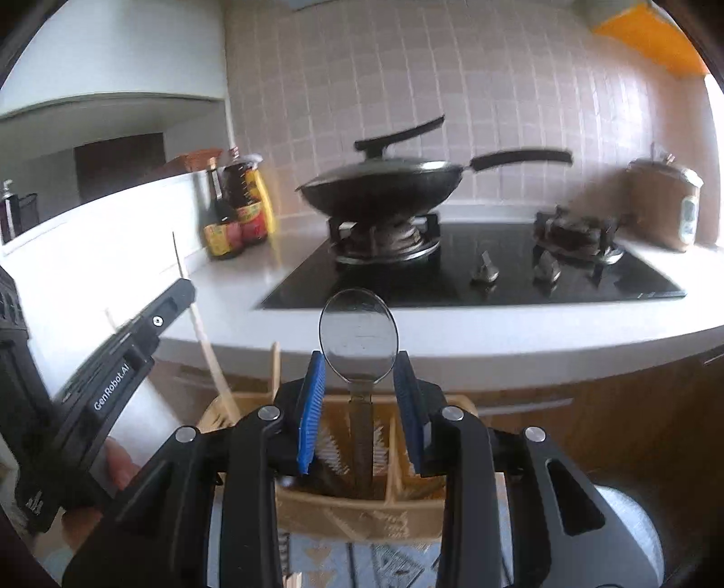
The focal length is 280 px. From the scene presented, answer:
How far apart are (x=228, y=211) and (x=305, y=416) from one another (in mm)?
697

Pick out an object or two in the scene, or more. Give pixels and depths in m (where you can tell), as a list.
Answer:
- bamboo utensil holder (357, 506): 0.112 m
- spoon (359, 335)

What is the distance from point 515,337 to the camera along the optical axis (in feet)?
0.845

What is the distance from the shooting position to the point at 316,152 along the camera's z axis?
2.455ft

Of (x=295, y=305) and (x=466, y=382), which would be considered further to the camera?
(x=295, y=305)

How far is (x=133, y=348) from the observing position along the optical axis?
0.087m

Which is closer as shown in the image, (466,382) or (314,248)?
(466,382)

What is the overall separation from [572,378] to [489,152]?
0.657 metres

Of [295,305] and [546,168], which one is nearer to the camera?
[295,305]

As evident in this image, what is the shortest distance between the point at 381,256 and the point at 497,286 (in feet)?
0.687

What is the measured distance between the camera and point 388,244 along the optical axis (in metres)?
0.503

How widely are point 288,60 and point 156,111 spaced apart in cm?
43.8

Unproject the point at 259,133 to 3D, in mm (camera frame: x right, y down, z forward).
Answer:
(-324, -516, 742)

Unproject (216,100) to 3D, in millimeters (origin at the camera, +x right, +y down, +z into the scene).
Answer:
(-479, -641, 659)

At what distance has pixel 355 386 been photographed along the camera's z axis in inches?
5.18

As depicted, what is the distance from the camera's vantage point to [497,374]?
0.821 feet

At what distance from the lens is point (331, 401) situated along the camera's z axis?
18.6cm

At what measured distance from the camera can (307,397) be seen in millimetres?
93
